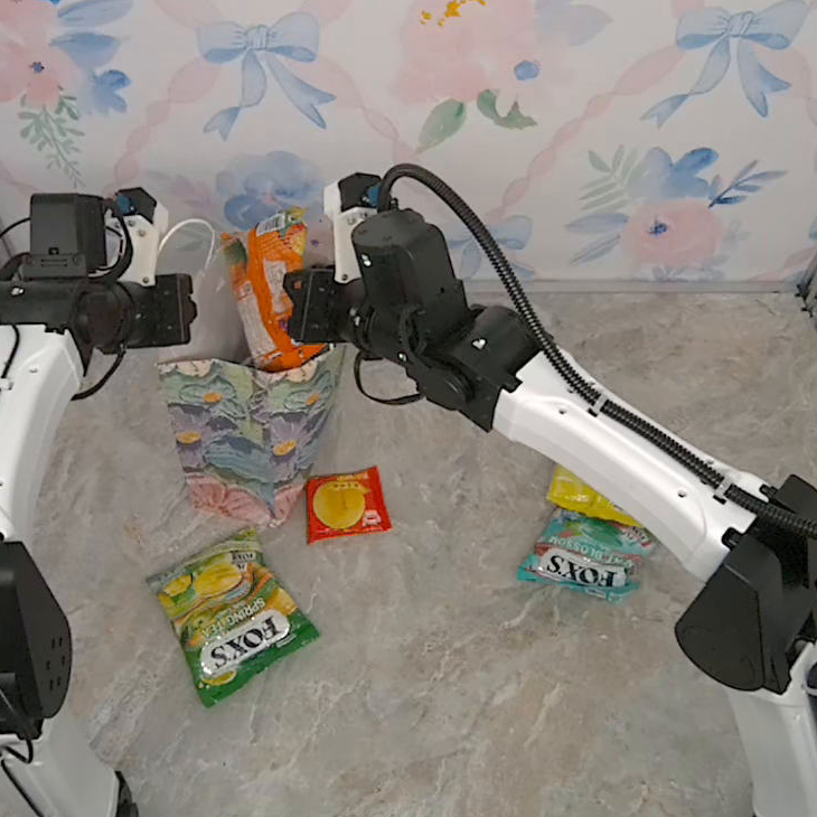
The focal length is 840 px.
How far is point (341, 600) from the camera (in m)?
0.93
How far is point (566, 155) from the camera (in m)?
1.10
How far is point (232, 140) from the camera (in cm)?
108.1
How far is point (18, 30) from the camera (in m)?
0.96
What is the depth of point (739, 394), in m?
1.11
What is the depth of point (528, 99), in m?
1.04
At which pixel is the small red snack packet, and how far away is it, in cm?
(343, 506), 98.9 cm
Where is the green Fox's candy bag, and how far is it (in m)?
(236, 621), 0.883 m
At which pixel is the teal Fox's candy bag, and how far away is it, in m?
(600, 556), 0.919 m
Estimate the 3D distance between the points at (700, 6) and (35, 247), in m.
0.77
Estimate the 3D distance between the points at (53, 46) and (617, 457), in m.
0.81
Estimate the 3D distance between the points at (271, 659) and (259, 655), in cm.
1.4
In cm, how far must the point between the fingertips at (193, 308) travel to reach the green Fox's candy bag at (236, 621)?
33.3
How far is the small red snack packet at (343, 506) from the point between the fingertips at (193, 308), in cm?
29.6
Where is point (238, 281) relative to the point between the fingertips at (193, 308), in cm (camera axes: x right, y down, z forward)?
5.1, -2.6, -2.0
